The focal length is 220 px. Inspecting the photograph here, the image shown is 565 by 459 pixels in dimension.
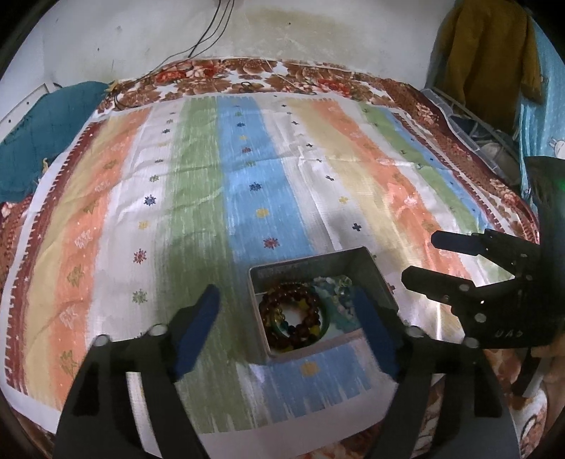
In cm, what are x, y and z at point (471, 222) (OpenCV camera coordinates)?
(50.0, -2.1, 41.8)

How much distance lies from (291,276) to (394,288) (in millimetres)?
155

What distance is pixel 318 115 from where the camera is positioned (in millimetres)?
591

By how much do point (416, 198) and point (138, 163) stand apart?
24.08 inches

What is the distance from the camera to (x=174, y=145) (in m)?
0.418

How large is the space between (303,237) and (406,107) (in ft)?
3.252

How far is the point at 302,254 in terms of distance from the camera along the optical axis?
30.4 cm

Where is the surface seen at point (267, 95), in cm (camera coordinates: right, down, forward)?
(-5.2, -45.8, 64.5)

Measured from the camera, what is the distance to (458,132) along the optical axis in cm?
81.5

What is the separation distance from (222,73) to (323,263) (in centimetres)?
87.9

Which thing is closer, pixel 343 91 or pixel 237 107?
pixel 237 107

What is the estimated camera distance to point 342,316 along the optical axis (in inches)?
9.82

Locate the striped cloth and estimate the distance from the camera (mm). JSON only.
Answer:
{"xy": [198, 197], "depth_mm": 342}

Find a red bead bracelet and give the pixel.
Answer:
(282, 298)

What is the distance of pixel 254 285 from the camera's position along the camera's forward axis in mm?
235

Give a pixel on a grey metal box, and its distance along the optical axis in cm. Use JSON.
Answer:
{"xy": [367, 263], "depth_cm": 24.1}

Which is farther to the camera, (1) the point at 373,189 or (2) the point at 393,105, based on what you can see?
(2) the point at 393,105

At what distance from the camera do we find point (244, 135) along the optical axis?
0.467 m

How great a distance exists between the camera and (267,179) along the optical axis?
0.386 metres

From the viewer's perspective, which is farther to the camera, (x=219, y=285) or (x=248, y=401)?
(x=219, y=285)
